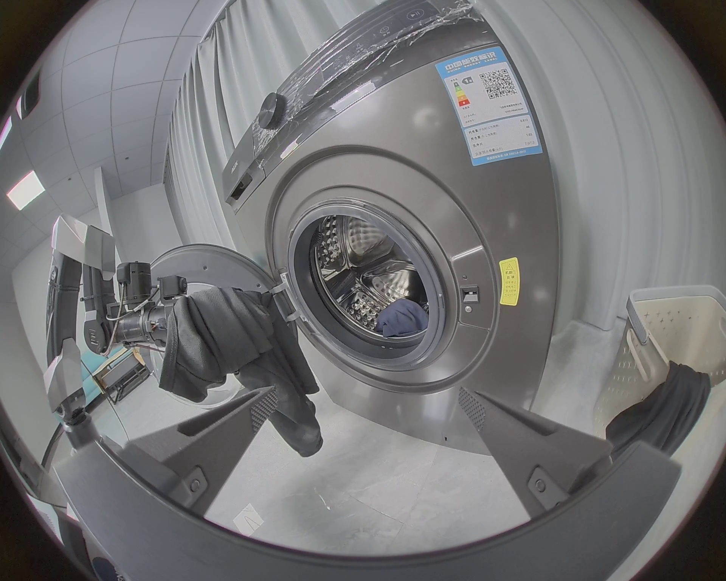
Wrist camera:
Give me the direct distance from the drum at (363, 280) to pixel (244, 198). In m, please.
0.463

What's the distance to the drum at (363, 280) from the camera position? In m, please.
0.710

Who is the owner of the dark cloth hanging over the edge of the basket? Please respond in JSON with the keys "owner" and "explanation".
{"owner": null, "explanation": "The owner of the dark cloth cannot be determined from the photo."}

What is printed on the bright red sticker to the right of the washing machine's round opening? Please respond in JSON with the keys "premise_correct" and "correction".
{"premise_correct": false, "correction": "The sticker to the right of the round opening is yellow, not red, and its small print is not clearly legible."}

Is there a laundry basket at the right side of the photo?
Yes, a light-coloured laundry basket stands at the right side of the photo.

